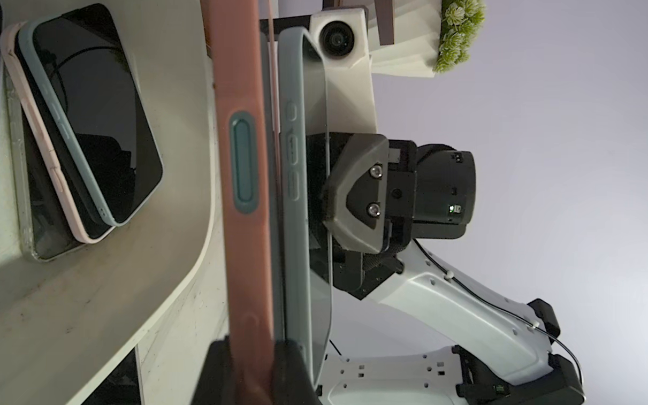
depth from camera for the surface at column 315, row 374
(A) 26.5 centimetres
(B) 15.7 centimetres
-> B
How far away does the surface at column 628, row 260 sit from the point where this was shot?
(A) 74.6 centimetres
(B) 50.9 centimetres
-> A
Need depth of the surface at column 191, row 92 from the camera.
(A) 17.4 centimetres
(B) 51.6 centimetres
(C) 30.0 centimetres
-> C
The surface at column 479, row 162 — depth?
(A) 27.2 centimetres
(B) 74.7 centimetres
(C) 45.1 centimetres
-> B
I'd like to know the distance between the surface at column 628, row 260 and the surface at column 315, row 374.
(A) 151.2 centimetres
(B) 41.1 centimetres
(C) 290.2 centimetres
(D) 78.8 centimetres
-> D
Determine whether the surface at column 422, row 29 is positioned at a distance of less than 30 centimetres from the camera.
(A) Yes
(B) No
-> B
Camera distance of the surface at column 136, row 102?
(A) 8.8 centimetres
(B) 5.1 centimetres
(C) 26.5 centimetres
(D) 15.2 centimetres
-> C
